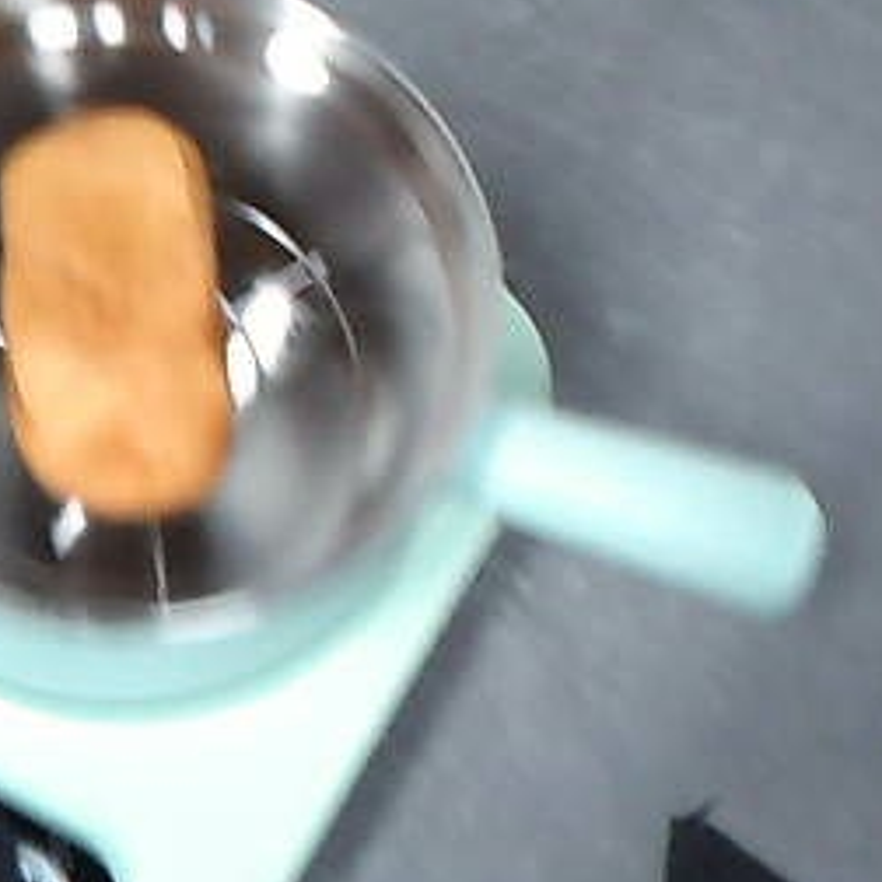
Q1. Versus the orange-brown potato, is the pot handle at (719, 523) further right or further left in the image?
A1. right

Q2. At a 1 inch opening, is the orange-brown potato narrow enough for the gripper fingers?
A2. no

